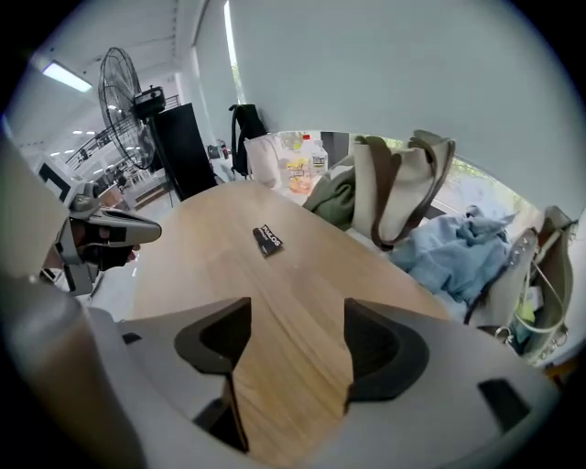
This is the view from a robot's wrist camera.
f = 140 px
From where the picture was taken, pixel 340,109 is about 15 inches away.
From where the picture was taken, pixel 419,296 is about 7 inches away.
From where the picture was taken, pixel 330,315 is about 7 inches away.
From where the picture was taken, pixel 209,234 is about 13 inches away.
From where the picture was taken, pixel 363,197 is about 11 inches away.
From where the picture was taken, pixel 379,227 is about 11 inches away.
